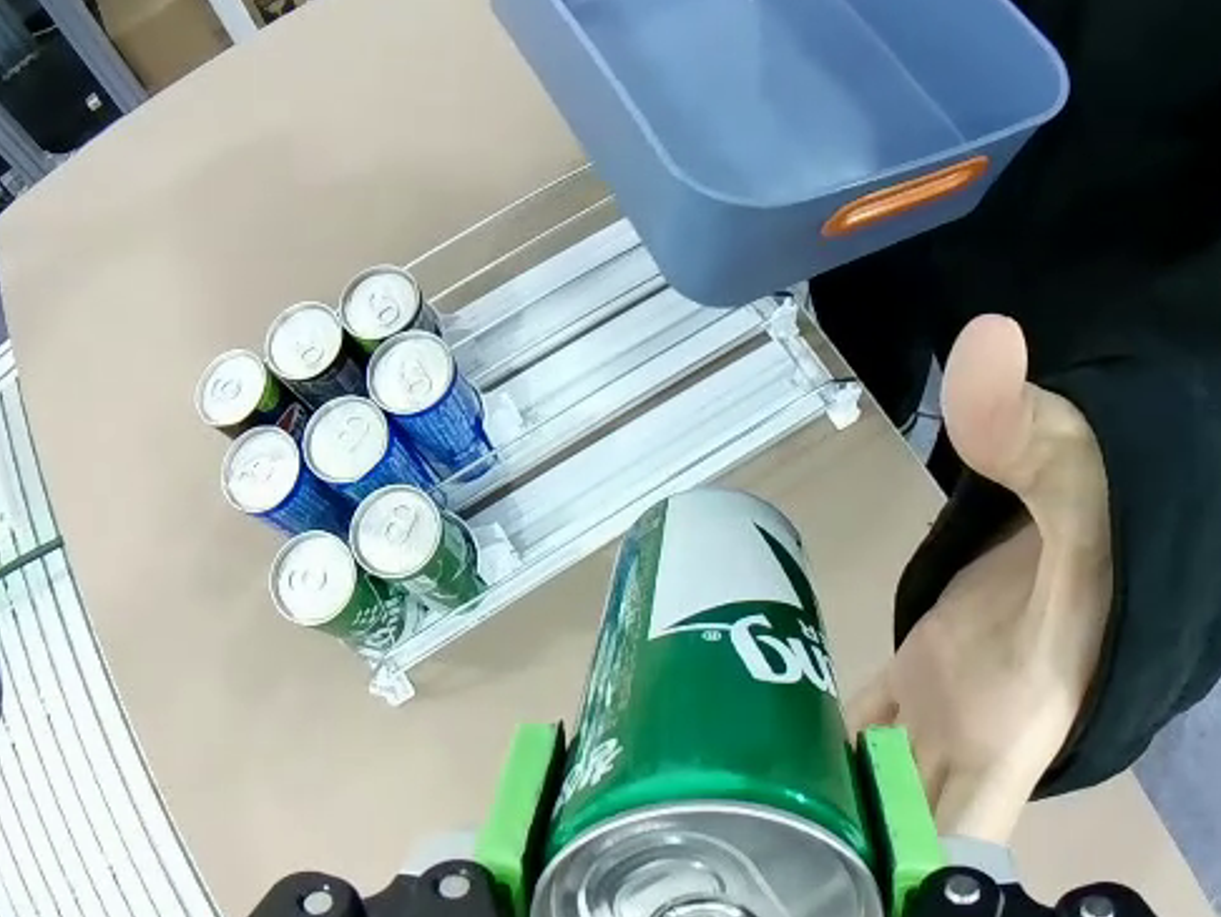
[request] Wider than 0.08 m? I mean the blue can @ (420, 388). Return a boolean.
[reply] False
